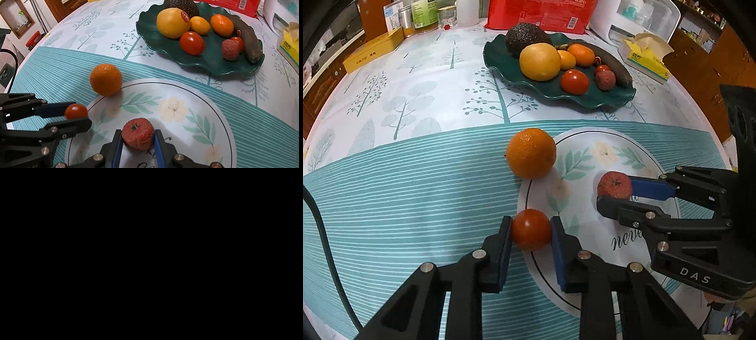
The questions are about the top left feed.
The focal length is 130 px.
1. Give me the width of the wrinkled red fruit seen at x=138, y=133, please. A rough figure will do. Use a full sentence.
The wrinkled red fruit seen at x=138, y=133 is roughly 29 mm across.
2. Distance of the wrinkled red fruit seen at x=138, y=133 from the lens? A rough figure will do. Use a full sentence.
Looking through the camera, the wrinkled red fruit seen at x=138, y=133 is about 105 mm away.
